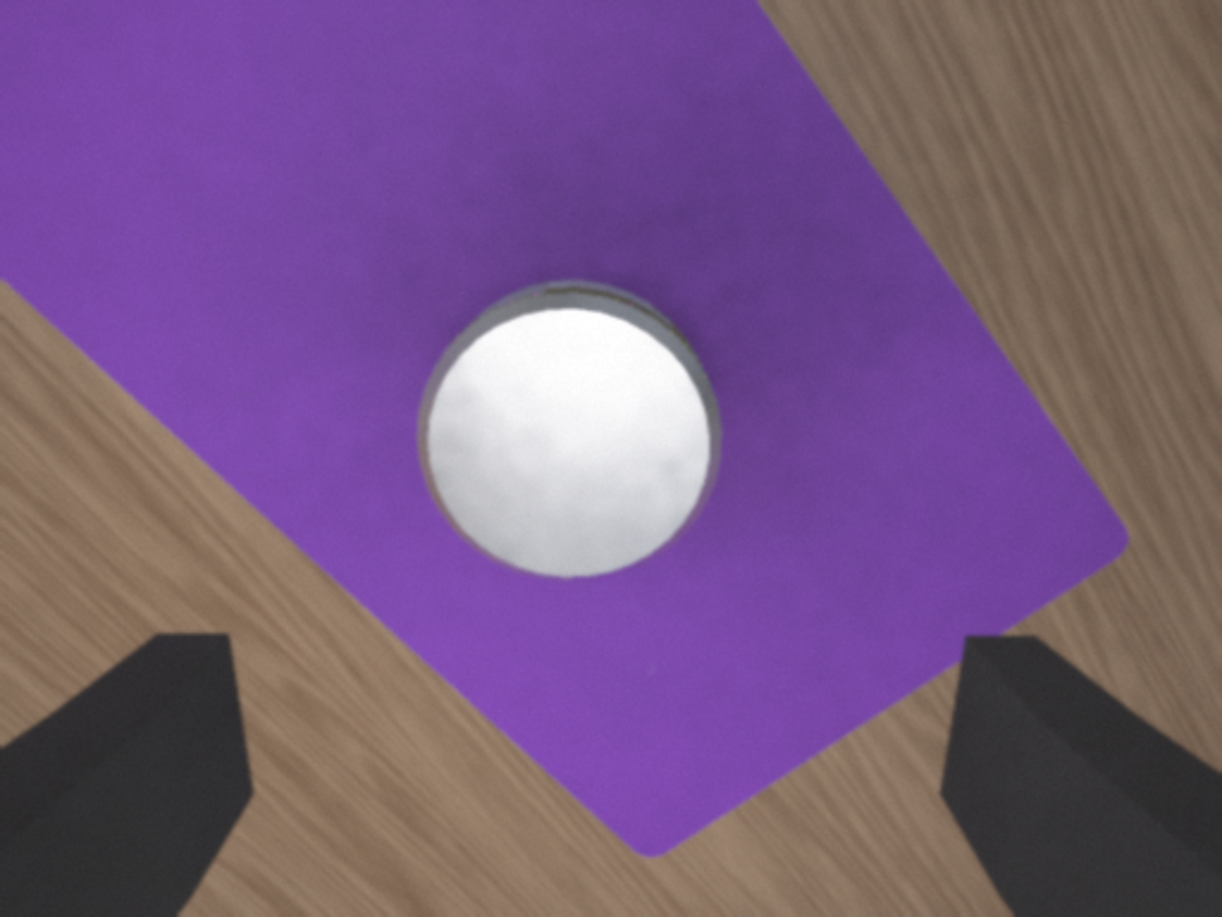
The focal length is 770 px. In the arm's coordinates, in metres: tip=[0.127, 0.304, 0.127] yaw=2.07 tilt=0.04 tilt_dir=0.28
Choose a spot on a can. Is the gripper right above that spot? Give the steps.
Can: at (569, 433)
Where the gripper would land: (605, 429)
Gap right in the picture ~ -0.009 m
Gap up in the picture ~ -0.001 m
Picture right, in the arm's axes = (cos(yaw), sin(yaw)) = (cos(2.07), sin(2.07)) = (-0.479, 0.878)
Picture up, in the arm's axes = (-sin(yaw), cos(yaw)) = (-0.878, -0.479)
Move = gap right * picture right + gap up * picture up = -0.009 * (-0.479, 0.878) + (-0.001) * (-0.878, -0.479) = (0.005, -0.007) m
Target = tip + move = (0.127, 0.304) + (0.005, -0.007) = (0.132, 0.297) m
Length of the move = sqrt(0.005**2 + (-0.007)**2) = 0.009 m
Lined up (within 0.02 m)? 0.009 < 0.02, so yes
